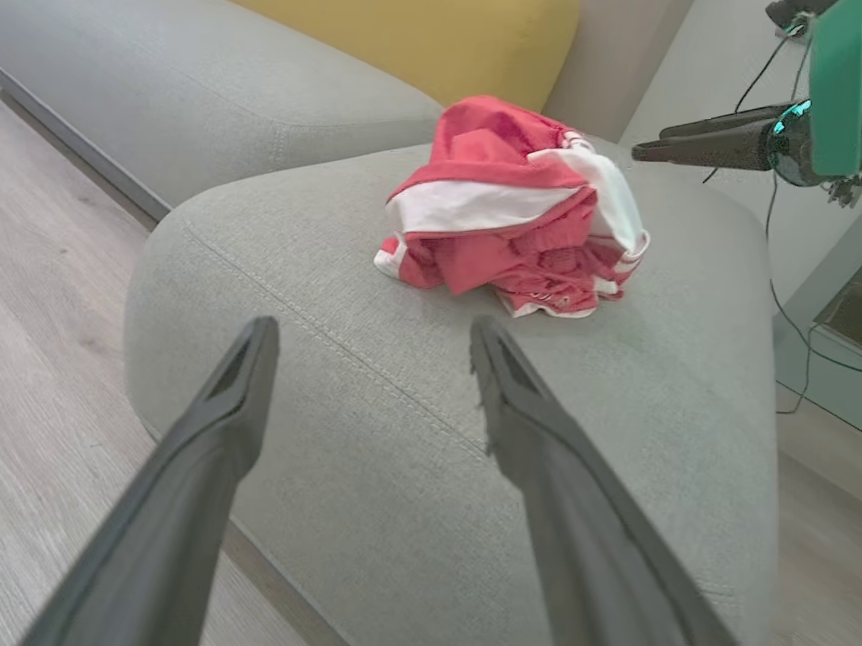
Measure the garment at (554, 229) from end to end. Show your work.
Real size ≈ 17.7 cm
Edge pixels: (411, 175), (639, 261)
Size in pixels = √((639 − 411)² + (261 − 175)²) = 244 px
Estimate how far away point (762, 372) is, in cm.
43.5
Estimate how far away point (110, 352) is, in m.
0.686
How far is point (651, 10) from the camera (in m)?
1.043
